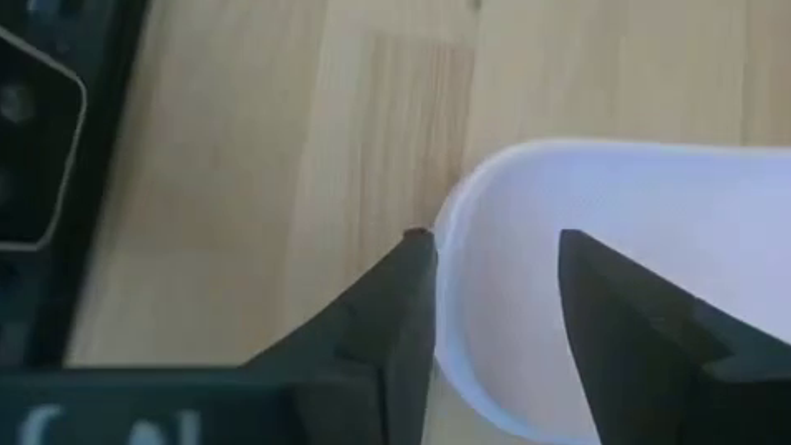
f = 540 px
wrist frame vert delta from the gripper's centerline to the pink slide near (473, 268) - Down by 0.6 inches
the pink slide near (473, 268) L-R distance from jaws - Left by 0.2 inches
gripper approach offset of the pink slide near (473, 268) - 1.0 inches
